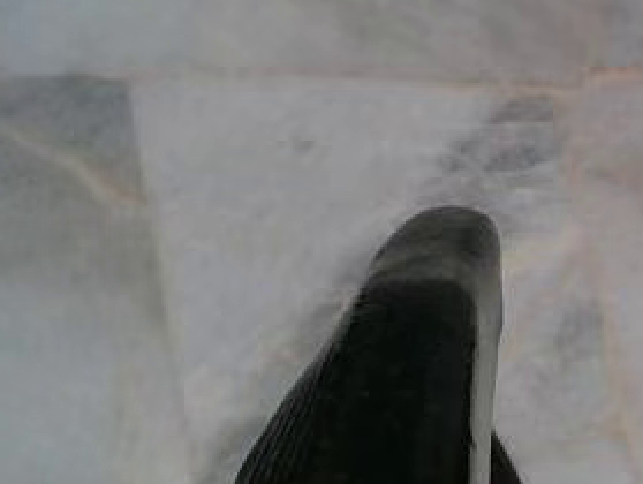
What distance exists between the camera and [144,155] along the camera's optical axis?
2.527 feet

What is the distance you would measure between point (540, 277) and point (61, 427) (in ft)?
1.256

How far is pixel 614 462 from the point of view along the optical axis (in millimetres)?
664

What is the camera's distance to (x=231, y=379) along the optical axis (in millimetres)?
738

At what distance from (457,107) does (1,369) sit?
16.08 inches

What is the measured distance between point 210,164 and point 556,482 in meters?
0.357

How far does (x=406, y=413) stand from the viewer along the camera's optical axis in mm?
61

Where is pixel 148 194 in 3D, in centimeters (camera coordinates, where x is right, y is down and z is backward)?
(-13.3, -3.8, -76.6)

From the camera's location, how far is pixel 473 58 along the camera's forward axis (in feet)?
2.353

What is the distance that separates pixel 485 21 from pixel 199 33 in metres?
0.231

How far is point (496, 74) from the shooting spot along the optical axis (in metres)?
0.712

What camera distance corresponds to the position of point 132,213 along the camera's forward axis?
0.768 m

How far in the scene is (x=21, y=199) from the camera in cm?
79.2

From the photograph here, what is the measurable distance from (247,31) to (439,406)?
0.724m

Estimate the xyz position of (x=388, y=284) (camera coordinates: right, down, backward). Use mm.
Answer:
(5, 3, -76)

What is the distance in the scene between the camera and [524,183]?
700 mm

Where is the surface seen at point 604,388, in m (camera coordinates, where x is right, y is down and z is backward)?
(0.207, 0.108, -0.671)

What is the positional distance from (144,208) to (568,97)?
34.3 centimetres
